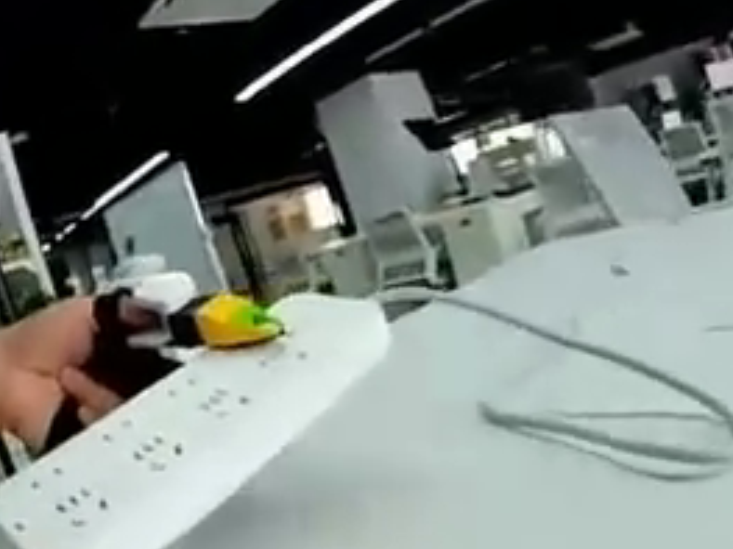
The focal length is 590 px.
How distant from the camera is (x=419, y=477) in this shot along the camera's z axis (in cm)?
31.6

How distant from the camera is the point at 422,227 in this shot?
12.858 ft

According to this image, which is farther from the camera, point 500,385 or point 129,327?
point 500,385

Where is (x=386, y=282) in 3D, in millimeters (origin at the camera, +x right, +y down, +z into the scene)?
(138, 57, 4134)

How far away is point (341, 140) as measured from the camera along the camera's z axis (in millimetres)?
6440

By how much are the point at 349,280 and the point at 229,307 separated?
162.16 inches

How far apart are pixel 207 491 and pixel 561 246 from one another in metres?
0.891

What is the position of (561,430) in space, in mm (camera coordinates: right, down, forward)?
(118, 86, 323)

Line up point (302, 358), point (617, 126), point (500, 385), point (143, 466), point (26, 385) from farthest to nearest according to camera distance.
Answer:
point (617, 126), point (500, 385), point (26, 385), point (302, 358), point (143, 466)

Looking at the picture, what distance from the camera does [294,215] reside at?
19.147ft

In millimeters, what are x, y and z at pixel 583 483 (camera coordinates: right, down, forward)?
(110, 95, 259)

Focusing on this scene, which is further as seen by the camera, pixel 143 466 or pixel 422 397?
pixel 422 397

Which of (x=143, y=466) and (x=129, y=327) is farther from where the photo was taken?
(x=129, y=327)

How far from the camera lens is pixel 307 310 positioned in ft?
1.066

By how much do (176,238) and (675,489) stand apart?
2470 millimetres

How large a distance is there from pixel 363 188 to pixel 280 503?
6172 mm

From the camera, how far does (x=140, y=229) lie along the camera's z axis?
105.03 inches

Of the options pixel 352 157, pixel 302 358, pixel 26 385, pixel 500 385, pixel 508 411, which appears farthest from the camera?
pixel 352 157

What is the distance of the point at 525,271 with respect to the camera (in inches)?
34.23

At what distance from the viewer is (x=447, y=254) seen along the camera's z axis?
12.882 ft

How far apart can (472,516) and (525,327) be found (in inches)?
13.06

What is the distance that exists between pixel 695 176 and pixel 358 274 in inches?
124.23

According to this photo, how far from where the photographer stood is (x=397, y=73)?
20.527 feet
